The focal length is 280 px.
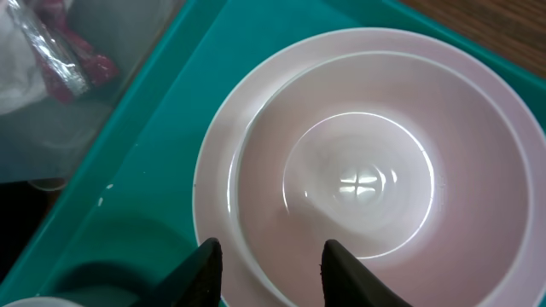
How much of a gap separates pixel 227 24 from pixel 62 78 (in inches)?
4.35

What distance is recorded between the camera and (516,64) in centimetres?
16.3

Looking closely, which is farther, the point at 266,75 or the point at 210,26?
the point at 210,26

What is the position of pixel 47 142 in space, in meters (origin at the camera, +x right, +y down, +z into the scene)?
(-0.156, -0.007, 0.192)

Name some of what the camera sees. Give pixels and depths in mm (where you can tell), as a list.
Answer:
- pink bowl (358, 184): 165 mm
- red wrapper (65, 59): 168 mm
- clear tub (94, 111)
- teal tray (146, 170): 187 mm
- pink plate (213, 184): 166 mm

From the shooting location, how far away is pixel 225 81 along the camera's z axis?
0.605ft

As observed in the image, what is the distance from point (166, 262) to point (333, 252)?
0.139 metres

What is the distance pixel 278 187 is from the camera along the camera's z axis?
0.170m

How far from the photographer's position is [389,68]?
0.157 meters

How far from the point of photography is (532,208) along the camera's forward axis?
0.452 ft

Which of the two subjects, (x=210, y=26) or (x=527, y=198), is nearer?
(x=527, y=198)

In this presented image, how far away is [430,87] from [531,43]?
0.074 metres

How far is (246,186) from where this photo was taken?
16.7 cm

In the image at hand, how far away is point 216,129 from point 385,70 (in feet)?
0.338

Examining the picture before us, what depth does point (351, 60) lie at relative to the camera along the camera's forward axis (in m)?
0.160

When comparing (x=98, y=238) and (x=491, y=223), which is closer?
(x=491, y=223)

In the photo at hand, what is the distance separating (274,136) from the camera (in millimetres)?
169

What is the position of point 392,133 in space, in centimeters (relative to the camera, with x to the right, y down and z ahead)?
(7.2, -1.1, 16.4)
